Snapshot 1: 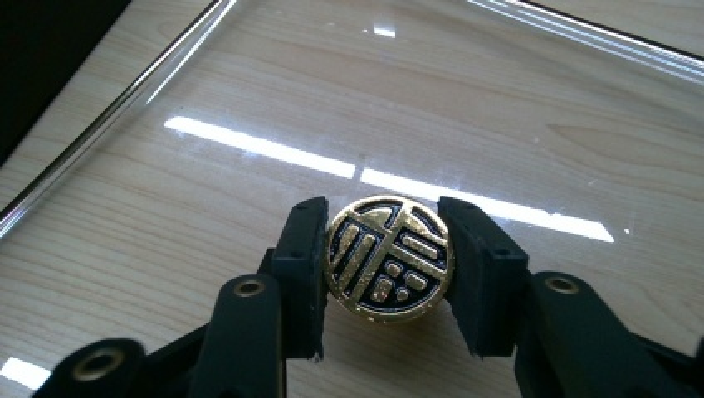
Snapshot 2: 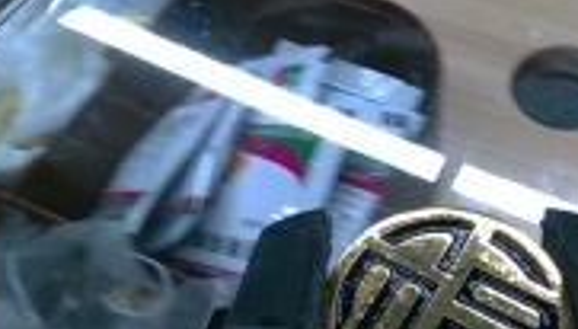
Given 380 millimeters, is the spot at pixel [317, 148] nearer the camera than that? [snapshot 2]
Yes
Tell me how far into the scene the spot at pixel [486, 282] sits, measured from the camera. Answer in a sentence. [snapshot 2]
The spot at pixel [486, 282] has a depth from the camera of 81 millimeters.
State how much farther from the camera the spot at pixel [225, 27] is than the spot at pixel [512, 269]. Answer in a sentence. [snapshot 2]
The extra depth of the spot at pixel [225, 27] over the spot at pixel [512, 269] is 237 millimeters.
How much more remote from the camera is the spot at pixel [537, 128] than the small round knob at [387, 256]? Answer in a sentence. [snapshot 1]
The depth offset of the spot at pixel [537, 128] relative to the small round knob at [387, 256] is 62 millimeters.
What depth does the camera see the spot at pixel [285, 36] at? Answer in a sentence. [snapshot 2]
In camera coordinates, the spot at pixel [285, 36] has a depth of 306 millimeters.
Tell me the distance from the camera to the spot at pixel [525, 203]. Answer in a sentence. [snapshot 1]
The spot at pixel [525, 203] sits 131 millimeters from the camera.
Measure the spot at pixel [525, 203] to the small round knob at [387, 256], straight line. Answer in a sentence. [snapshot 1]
Going straight from the spot at pixel [525, 203] to the small round knob at [387, 256] covers 76 millimeters.
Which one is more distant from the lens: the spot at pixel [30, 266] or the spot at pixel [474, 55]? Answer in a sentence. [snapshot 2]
Out of the spot at pixel [30, 266] and the spot at pixel [474, 55], the one further from the camera is the spot at pixel [474, 55].
